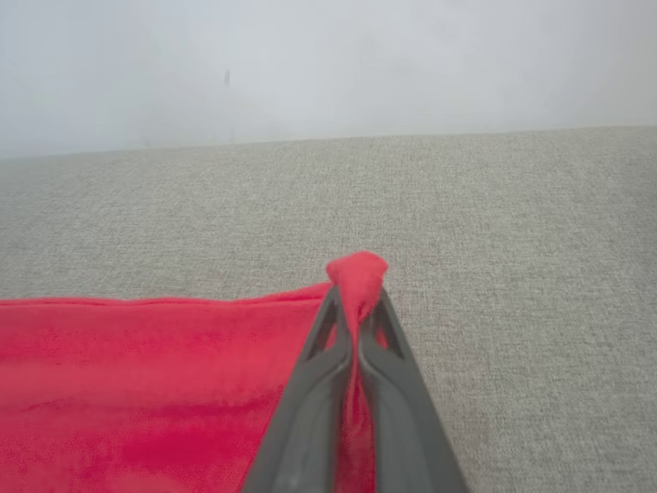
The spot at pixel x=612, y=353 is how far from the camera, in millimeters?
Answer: Roughly 145 mm.
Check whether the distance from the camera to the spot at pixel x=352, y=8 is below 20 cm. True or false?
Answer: False.
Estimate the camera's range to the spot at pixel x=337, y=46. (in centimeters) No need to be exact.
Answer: Roughly 43 cm.
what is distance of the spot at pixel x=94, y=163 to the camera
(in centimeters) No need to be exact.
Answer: Roughly 35 cm.
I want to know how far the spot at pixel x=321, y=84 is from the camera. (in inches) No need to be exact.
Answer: Roughly 18 in.
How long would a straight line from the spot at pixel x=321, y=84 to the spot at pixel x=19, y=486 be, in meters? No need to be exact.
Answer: Roughly 0.41 m.
